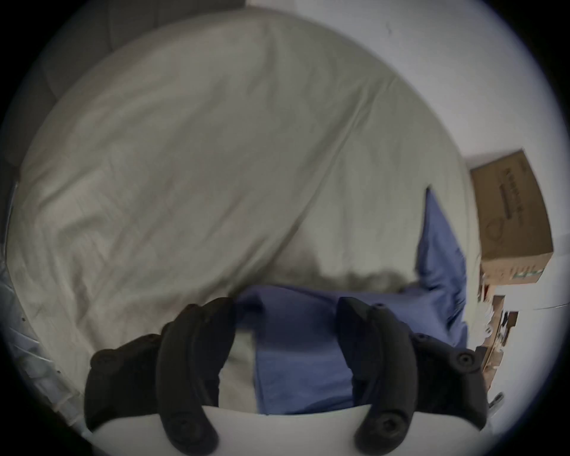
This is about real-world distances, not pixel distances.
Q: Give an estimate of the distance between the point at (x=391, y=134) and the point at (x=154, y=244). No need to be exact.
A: 13 inches
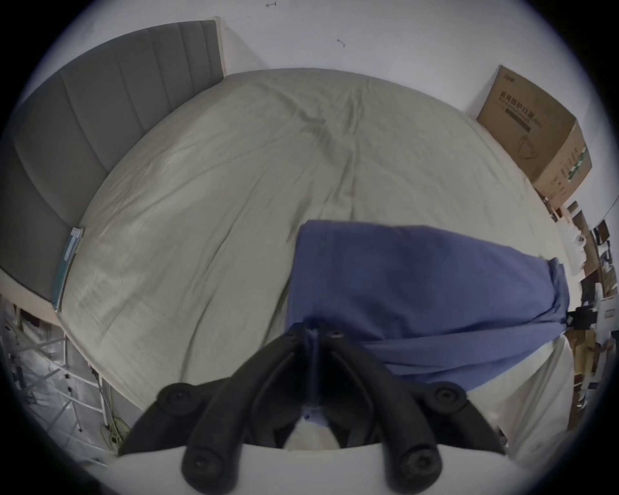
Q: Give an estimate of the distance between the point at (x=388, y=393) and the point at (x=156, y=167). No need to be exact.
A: 15 inches
